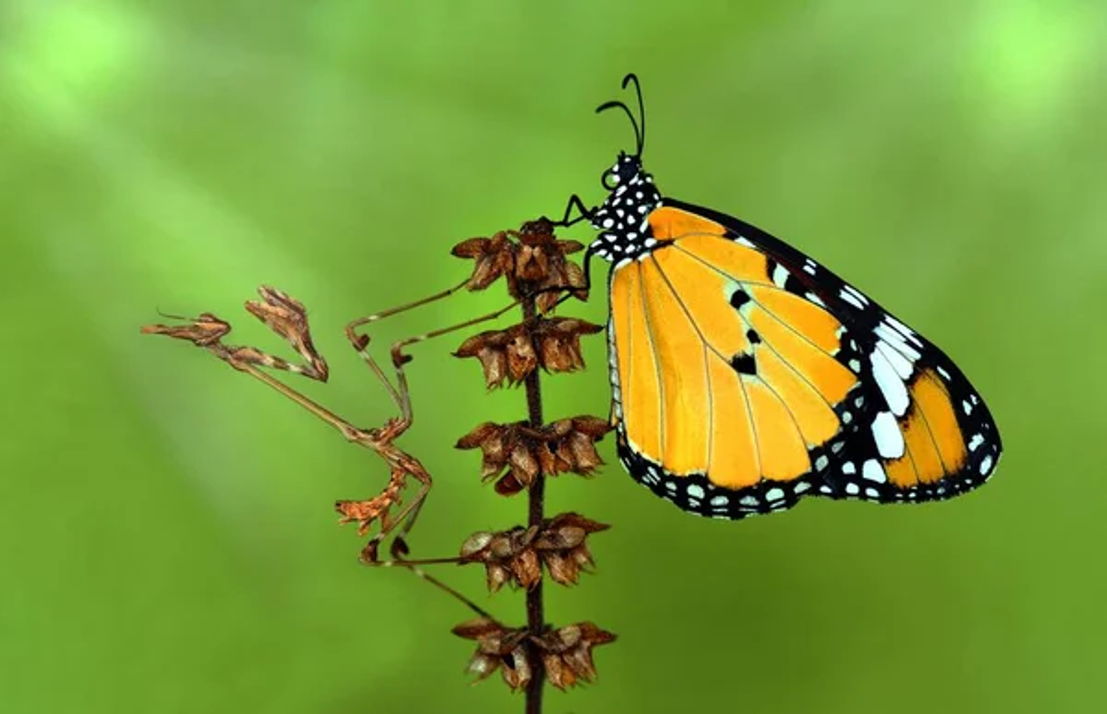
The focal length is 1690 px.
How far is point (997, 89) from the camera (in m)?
0.20
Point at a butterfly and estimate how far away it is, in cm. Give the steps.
Location: (766, 366)
Edge pixels: (571, 203), (954, 495)
Span in the image = sqrt((954 - 571)^2 + (495 - 203)^2) = 482 px
Physical span: about 4.5 cm
Distance from the camera = focal length * physical span / span in the image = 1690 * 4.5 / 482 = 15.8 cm
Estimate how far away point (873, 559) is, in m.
0.19
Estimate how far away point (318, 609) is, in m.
0.18
